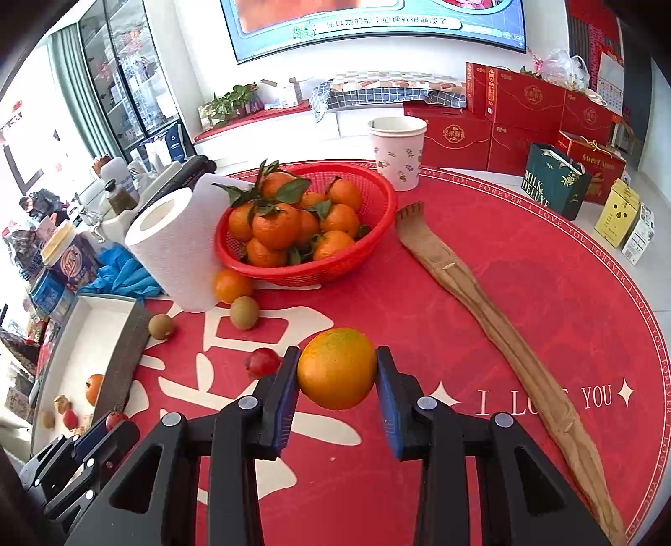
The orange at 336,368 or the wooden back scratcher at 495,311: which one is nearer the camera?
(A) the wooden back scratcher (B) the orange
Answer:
(B)
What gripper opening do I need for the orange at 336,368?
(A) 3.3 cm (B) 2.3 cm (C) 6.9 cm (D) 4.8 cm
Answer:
(A)
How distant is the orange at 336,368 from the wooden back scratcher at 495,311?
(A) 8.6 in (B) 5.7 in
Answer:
(B)
